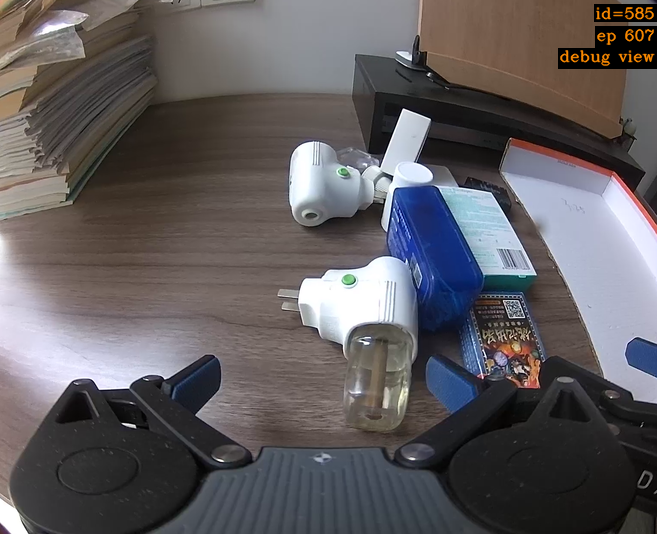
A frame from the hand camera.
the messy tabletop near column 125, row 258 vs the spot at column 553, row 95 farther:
The spot at column 553, row 95
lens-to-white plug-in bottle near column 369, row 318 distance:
5.8 in
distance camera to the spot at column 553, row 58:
11.4 in
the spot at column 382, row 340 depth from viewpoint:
5.9 in
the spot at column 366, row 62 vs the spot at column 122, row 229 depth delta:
4.7 in
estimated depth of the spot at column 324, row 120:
15.6 in
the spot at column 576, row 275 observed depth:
9.6 in
